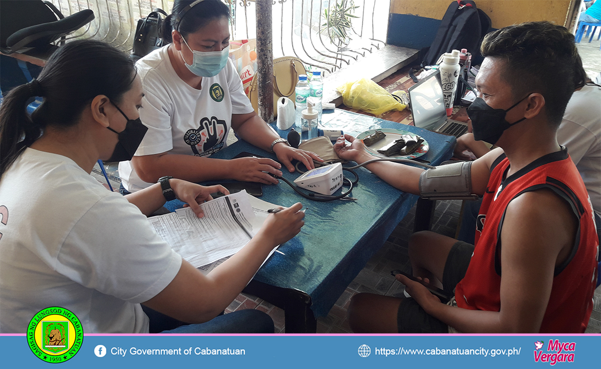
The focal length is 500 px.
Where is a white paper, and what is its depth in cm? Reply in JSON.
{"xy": [213, 229], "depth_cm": 121.6}
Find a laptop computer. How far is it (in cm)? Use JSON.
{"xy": [432, 107], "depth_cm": 196.2}
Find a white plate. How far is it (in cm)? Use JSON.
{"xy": [390, 139], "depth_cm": 169.0}
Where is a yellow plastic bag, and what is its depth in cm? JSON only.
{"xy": [368, 97], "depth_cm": 216.0}
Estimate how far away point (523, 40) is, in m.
1.118
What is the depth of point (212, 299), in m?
1.015
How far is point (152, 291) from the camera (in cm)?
94.8
